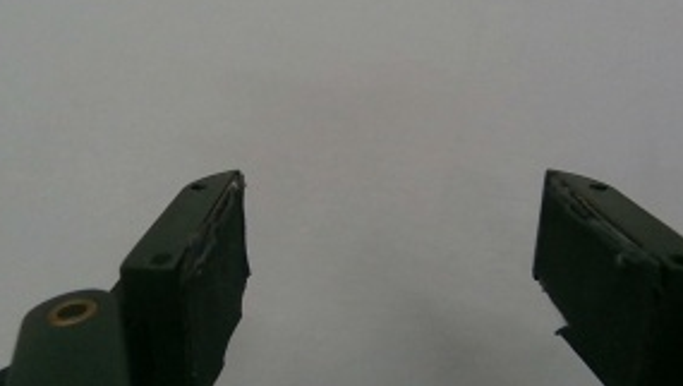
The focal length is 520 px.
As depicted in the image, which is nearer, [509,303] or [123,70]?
[509,303]

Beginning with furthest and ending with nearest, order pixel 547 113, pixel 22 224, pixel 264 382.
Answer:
pixel 547 113 → pixel 22 224 → pixel 264 382

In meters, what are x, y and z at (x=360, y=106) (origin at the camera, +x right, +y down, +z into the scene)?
(0.006, -0.028, 0.167)

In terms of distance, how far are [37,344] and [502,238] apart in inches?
4.52

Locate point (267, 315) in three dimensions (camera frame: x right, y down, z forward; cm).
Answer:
(-1.9, 3.1, 13.3)

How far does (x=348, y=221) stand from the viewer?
0.15 meters

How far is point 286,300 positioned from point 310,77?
0.251ft

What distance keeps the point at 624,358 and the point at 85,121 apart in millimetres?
157

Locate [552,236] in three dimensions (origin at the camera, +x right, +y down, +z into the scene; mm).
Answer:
(37, 8, 92)

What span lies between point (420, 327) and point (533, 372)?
29 millimetres

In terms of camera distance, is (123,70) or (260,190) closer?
(260,190)

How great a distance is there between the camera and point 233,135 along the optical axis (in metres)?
0.16

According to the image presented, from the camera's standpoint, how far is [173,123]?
16.3 cm

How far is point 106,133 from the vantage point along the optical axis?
16.1 cm

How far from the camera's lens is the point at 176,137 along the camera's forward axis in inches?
6.31

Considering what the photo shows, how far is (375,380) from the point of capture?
125 millimetres

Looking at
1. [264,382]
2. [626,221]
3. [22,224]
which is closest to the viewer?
[626,221]

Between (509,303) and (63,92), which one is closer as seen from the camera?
(509,303)

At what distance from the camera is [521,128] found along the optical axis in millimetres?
163

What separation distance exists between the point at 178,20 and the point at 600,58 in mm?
150

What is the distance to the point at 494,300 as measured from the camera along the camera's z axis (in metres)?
0.14

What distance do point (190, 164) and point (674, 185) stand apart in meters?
0.14

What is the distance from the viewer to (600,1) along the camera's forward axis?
0.633ft
